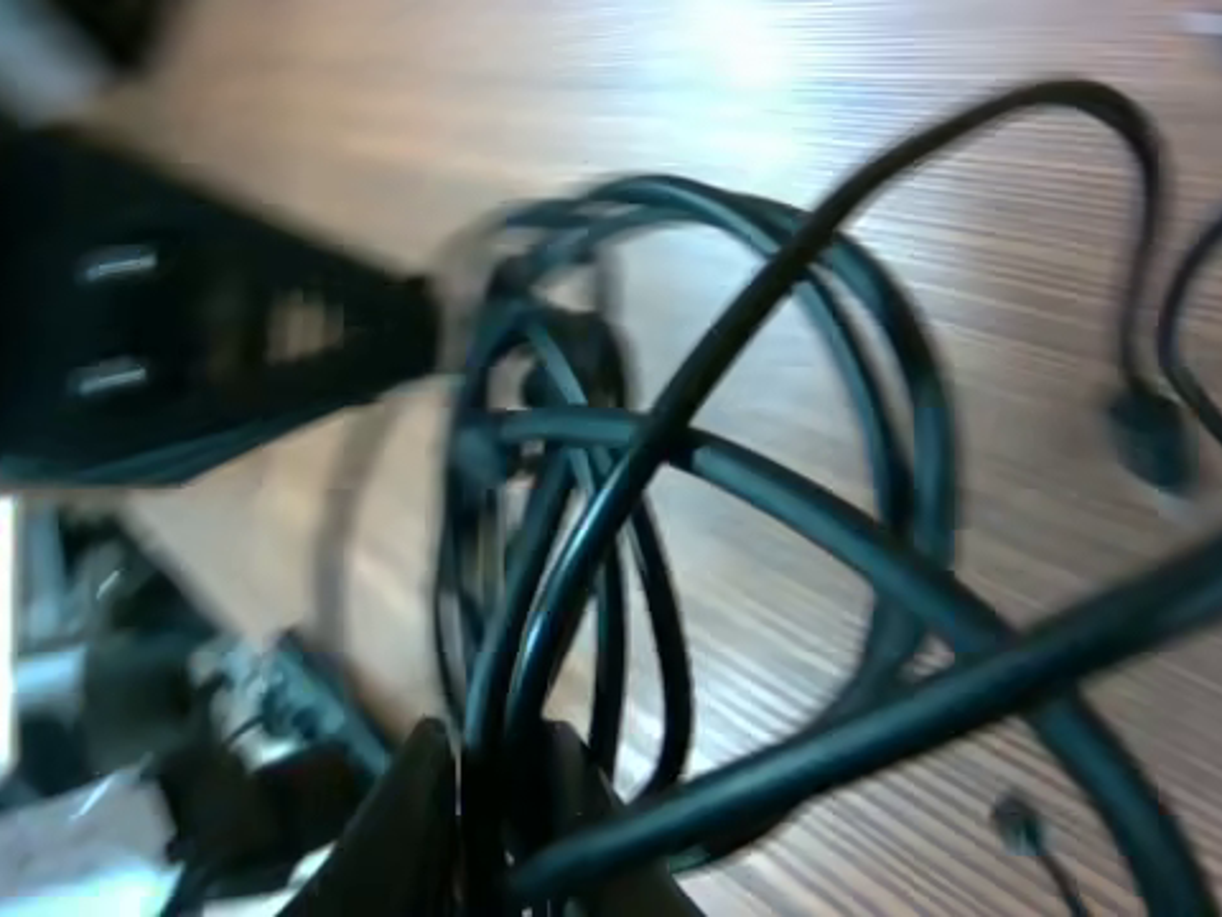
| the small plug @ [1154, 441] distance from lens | 24.0 cm |
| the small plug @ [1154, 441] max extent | 3.2 cm |
